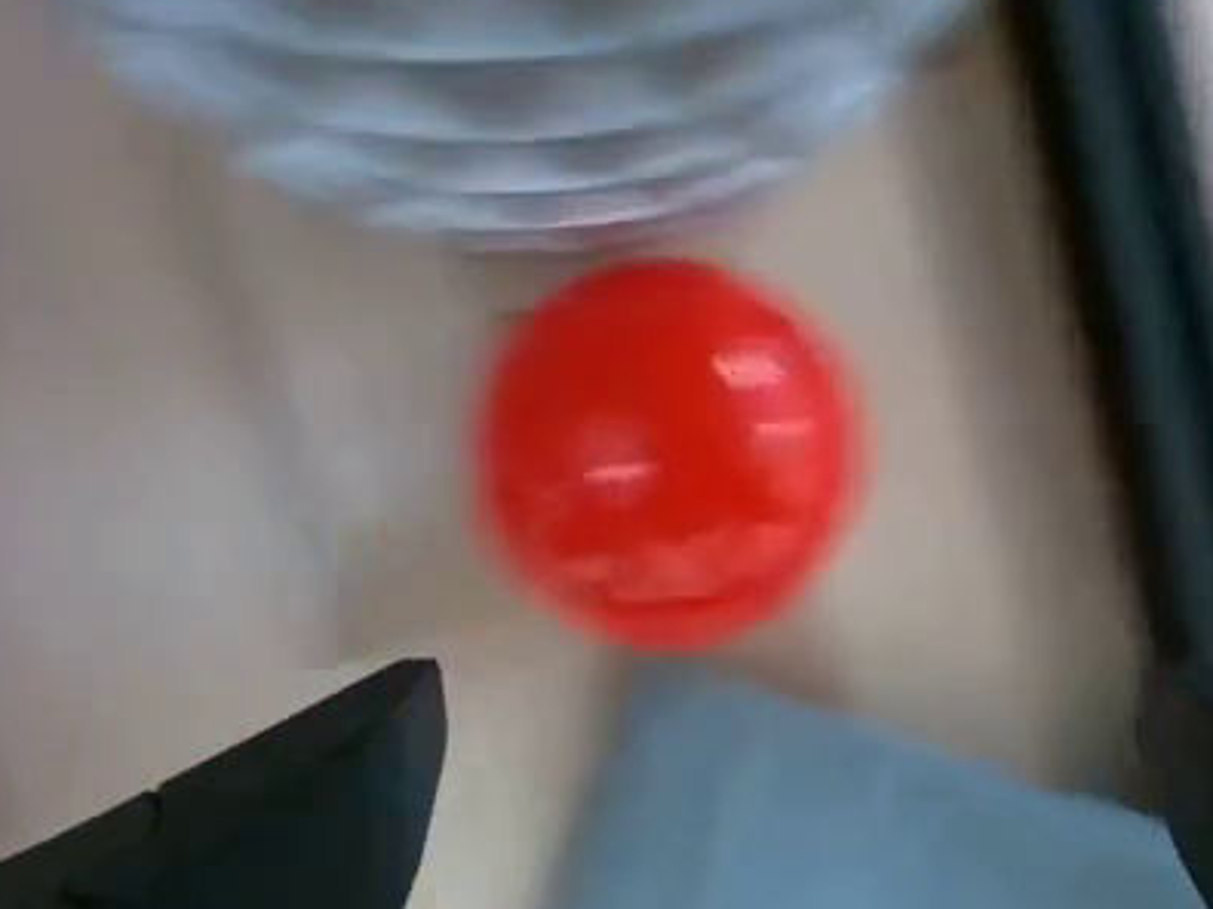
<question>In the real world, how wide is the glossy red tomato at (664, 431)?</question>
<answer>0.050 metres.</answer>
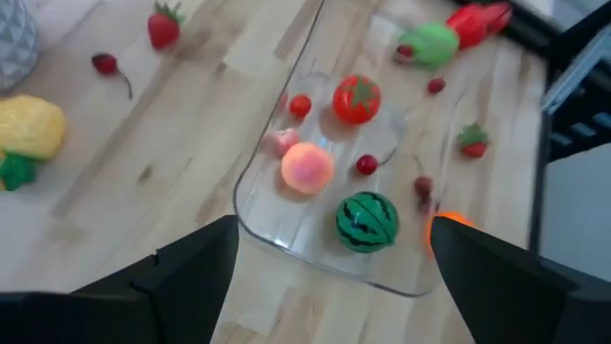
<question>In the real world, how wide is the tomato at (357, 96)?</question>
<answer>0.054 metres.</answer>
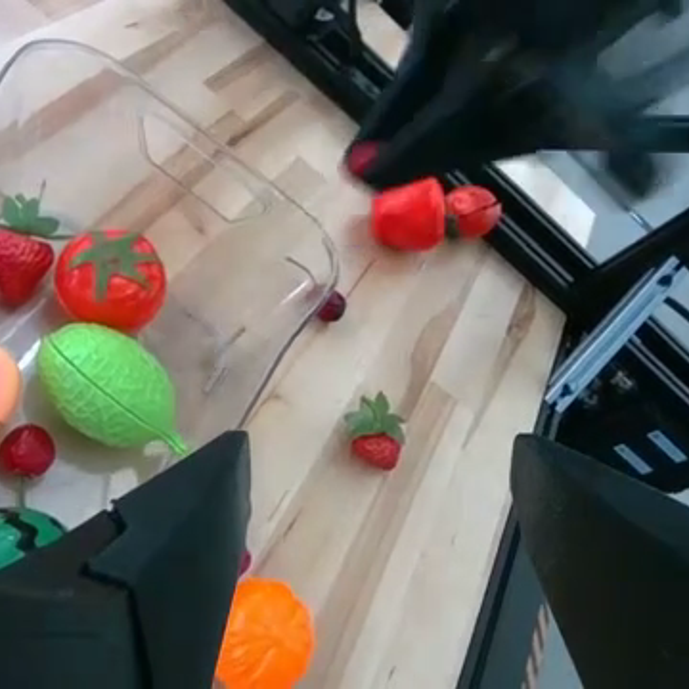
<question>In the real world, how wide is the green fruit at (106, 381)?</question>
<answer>0.059 metres.</answer>
